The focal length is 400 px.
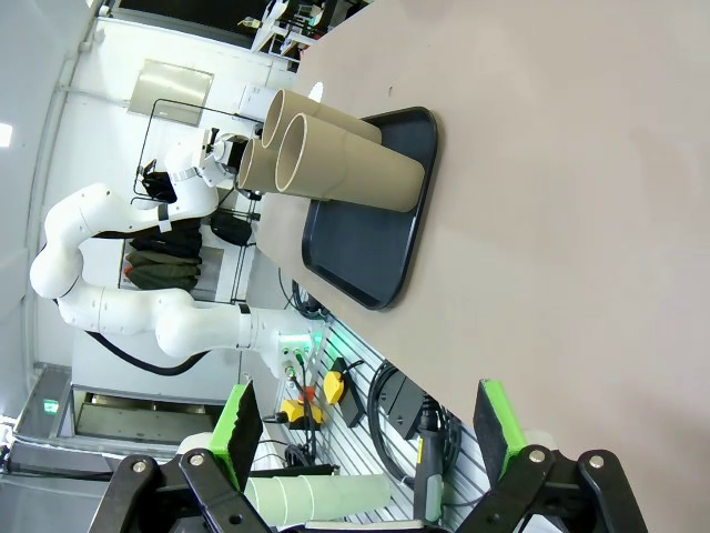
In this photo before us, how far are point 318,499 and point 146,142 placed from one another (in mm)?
4101

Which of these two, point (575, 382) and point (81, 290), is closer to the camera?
point (575, 382)

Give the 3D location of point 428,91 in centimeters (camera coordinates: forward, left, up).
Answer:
(47.9, -9.3, 24.6)

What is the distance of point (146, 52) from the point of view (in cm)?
334.9

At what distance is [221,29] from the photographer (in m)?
3.649

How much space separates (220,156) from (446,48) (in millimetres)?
485

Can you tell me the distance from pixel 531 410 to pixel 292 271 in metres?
0.597

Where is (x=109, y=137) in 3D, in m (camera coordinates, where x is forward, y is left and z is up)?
(3.436, 2.564, 1.488)

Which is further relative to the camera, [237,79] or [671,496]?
[237,79]

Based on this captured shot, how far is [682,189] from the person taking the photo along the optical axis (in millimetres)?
204

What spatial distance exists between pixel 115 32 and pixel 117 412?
478.7 cm

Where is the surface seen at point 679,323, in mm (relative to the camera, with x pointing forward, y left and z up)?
(201, -210, -28)

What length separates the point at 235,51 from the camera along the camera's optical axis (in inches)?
147.14

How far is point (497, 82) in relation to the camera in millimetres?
371

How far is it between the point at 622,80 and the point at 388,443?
66.4 centimetres

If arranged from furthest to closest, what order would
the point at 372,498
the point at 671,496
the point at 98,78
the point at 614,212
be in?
1. the point at 98,78
2. the point at 372,498
3. the point at 614,212
4. the point at 671,496

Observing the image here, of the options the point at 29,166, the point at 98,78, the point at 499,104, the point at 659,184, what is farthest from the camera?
the point at 98,78

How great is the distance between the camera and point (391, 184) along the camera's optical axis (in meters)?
0.440

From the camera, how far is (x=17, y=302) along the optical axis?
298.9cm

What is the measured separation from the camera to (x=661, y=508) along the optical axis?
17.9 centimetres

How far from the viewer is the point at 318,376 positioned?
96.6 centimetres

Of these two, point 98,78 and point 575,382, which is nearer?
point 575,382

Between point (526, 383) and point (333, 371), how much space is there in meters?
0.604
